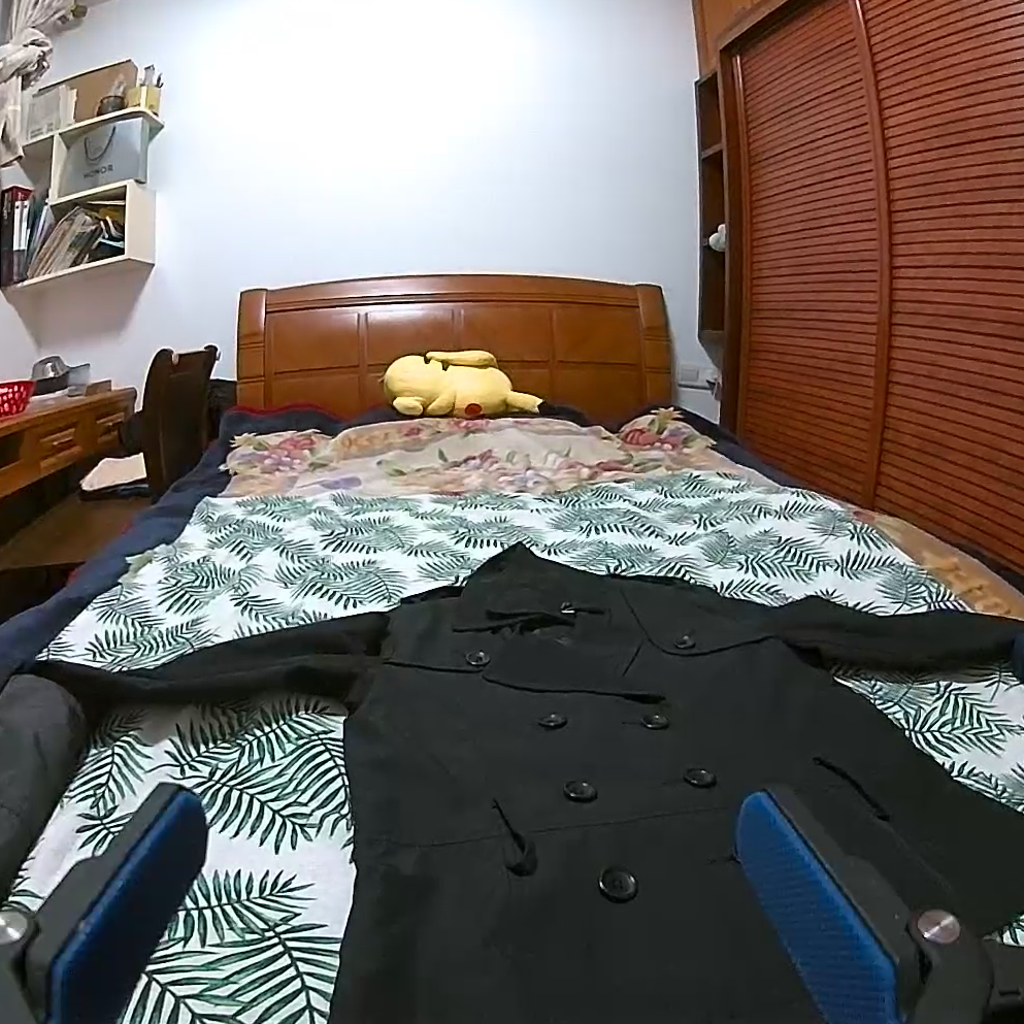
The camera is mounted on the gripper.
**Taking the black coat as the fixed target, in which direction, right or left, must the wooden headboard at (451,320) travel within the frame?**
right

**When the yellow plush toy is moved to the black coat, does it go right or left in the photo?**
right

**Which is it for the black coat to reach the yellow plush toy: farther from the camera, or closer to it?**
farther

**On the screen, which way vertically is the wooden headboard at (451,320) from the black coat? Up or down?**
up

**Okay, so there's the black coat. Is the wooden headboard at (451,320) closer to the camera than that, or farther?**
farther

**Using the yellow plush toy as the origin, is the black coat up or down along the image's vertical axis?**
down

